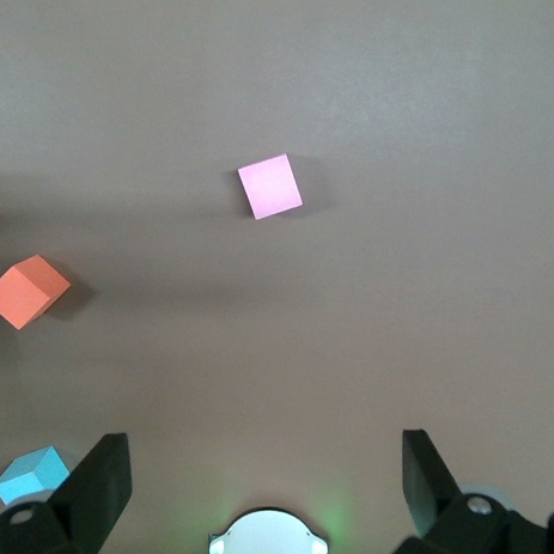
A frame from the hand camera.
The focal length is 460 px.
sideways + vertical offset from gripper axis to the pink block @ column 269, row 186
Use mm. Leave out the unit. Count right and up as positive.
[-19, 112]

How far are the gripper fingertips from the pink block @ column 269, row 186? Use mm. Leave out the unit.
411

